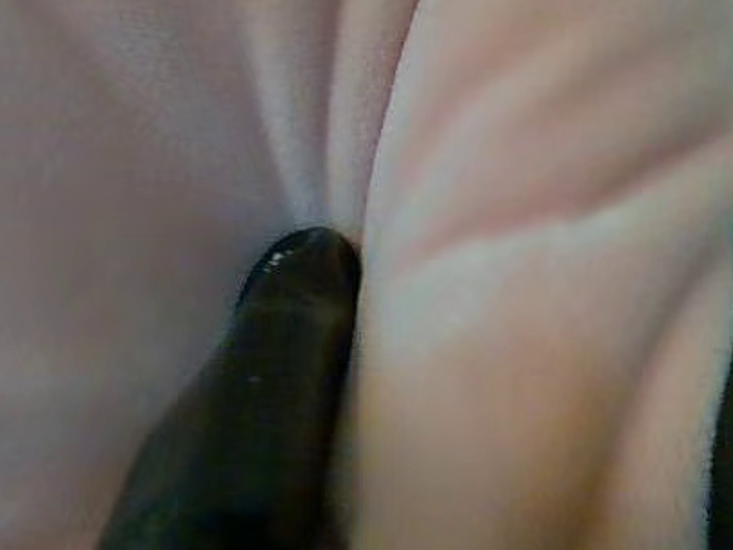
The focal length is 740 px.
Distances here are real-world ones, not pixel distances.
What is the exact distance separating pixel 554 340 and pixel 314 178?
42mm

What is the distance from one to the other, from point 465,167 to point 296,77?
0.091 ft

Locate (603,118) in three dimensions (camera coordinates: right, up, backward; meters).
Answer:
(0.022, 0.015, -0.067)

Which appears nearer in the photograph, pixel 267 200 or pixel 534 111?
pixel 534 111

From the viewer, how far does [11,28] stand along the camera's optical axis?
83 millimetres

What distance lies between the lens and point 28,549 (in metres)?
0.078

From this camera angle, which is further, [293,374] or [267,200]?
[267,200]

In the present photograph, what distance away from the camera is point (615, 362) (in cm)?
6.1

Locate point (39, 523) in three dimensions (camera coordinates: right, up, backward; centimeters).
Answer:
(-3.3, -2.5, -7.9)

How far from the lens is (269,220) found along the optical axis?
3.70 inches

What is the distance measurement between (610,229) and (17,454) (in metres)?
0.064

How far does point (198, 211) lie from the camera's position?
92 mm

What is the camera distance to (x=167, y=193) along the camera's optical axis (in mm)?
91

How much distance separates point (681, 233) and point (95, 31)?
0.220 ft

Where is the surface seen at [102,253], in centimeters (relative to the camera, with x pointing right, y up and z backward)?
(-3.1, 0.3, -8.9)

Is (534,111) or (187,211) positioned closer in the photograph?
(534,111)

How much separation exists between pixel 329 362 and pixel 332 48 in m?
0.038

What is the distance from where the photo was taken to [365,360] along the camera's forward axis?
0.239 ft

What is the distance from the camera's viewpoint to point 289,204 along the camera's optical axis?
0.093 metres

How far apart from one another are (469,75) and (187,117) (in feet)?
0.118

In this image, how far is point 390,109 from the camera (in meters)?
0.083
